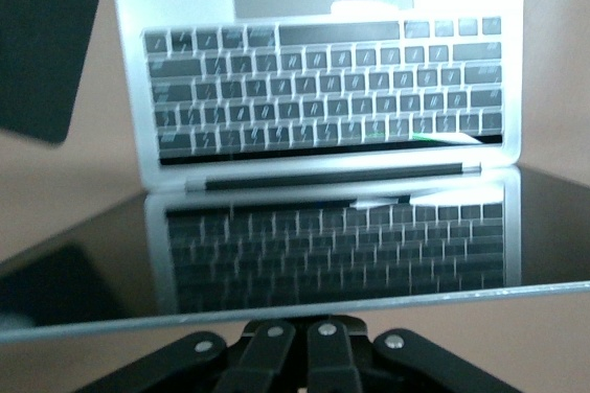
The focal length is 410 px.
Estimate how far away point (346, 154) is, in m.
0.319
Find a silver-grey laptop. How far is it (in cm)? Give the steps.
Location: (326, 37)
Opposite edges: (121, 42), (521, 38)
Span in the image = √((521 − 121)² + (42 − 38)²) = 400 px
True span ≈ 30.2 cm
Distance from the camera = focal length × true span / span in the image = 410 × 30.2 / 400 = 31.0 cm
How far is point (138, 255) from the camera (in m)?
0.199
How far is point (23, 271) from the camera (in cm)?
18.8
